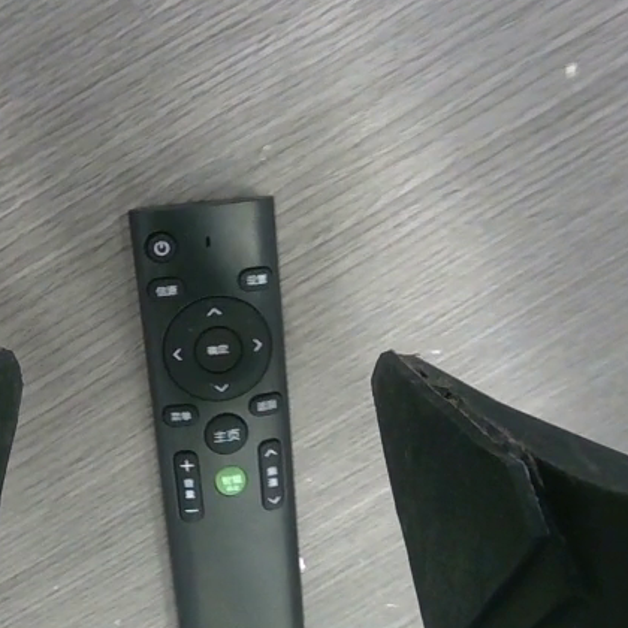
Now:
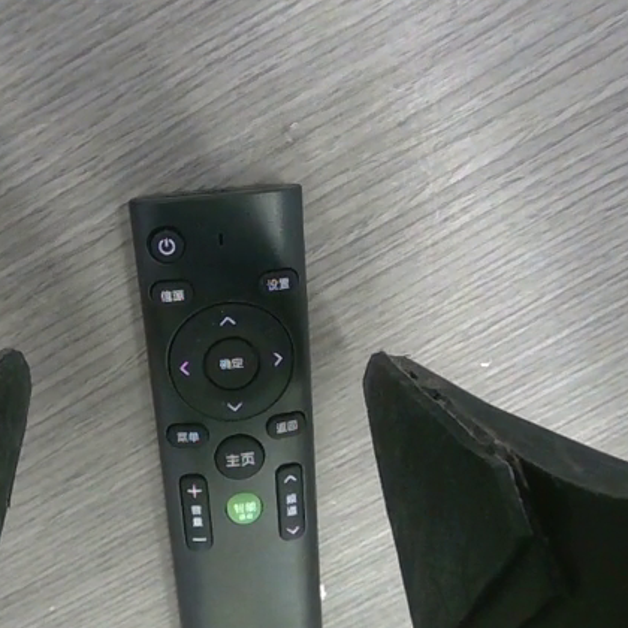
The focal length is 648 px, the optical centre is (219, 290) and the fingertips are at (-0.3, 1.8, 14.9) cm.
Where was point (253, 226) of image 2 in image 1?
[235, 231]
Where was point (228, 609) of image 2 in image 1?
[218, 576]
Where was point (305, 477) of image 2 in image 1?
[283, 452]
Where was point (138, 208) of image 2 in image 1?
[136, 216]
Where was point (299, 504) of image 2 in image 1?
[279, 476]
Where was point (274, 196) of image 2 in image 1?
[252, 205]
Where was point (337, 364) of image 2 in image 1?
[308, 353]
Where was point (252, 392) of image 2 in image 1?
[236, 374]
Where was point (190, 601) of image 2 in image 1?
[184, 572]
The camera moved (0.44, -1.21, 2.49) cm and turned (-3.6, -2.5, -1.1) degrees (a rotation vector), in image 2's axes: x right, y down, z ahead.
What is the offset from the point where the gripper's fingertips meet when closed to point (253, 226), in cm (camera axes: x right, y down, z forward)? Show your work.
In image 1: (235, 231)
Lens distortion: small
With the camera's turn undone = (235, 231) rotated by (3.6, 2.5, 1.1) degrees = (265, 190)
Shift in y = 190 - 226 = -36 px
Pixels from centre = 190 - 290 = -100 px
Depth = (focal length · move down - pixels from centre · move ahead) / shift = (648 · (-1.21) - (-100) · 2.49) / (-36) = (-784.08 - (-249)) / (-36) = -535.08 / (-36) = 14.9 cm
Right of the camera = (x - centre x) · depth / focal length = (253 - 219) · 14.9 / 648 = 0.8 cm
Down from the camera = (y - centre y) · depth / focal length = (226 - 290) · 14.9 / 648 = -1.5 cm
From the fingertips = (right, down, depth) - fingertips = (0.8, -1.5, 14.9) - (-0.3, 1.8, 14.9) = (1.1, -3.3, 0.0) cm
Between the fingers? no
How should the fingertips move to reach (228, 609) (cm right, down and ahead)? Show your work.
In image 1: (218, 576)
Lens distortion: small
With the camera's turn undone = (218, 576) rotated by (3.6, 2.5, 1.1) degrees = (241, 529)
Shift in y = 529 - 609 = -80 px
Pixels from centre = 529 - 290 = 239 px
Depth = (focal length · move down - pixels from centre · move ahead) / shift = (648 · (-1.21) - 239 · 2.49) / (-80) = (-784.08 - 595.11) / (-80) = -1379.19 / (-80) = 17.2 cm
Right of the camera = (x - centre x) · depth / focal length = (228 - 219) · 17.2 / 648 = 0.2 cm
Down from the camera = (y - centre y) · depth / focal length = (609 - 290) · 17.2 / 648 = 8.5 cm
From the fingertips = (right, down, depth) - fingertips = (0.2, 8.5, 17.2) - (-0.3, 1.8, 14.9) = (0.5, 6.7, 2.3) cm
Between the fingers? no
